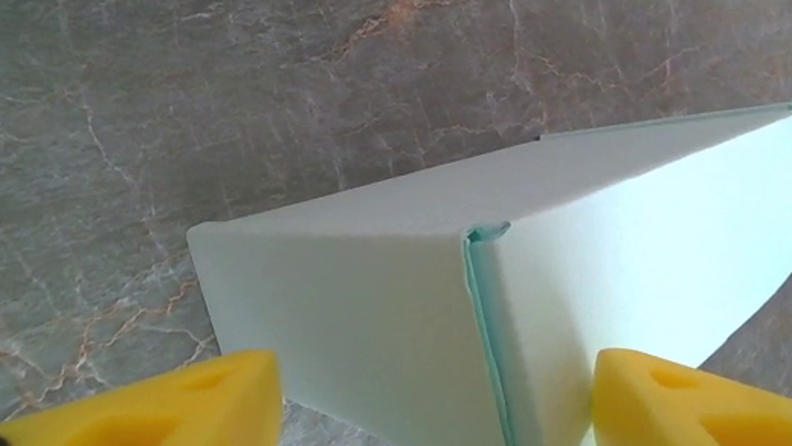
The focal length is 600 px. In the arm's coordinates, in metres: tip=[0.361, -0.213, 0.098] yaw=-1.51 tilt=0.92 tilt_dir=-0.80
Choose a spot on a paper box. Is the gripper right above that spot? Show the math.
Paper box: at (438, 306)
Going straight down, the gripper lands at: (433, 378)
Offset right in the picture ≈ -0.003 m
Offset up in the picture ≈ 0.012 m
Picture right, in the arm's axes = (cos(yaw), sin(yaw)) = (cos(-1.51), sin(-1.51)) = (0.061, -0.998)
Picture up, in the arm's axes = (-sin(yaw), cos(yaw)) = (0.998, 0.061)
Move = offset right × picture right + offset up × picture up = -0.003 × (0.061, -0.998) + 0.012 × (0.998, 0.061) = (0.012, 0.004) m
Target = tip + move = (0.361, -0.213) + (0.012, 0.004) = (0.373, -0.209) m
Distance to move = √(0.012² + 0.004²) = 0.013 m
Lined up (within 0.02 m)? 0.013 < 0.02, so yes
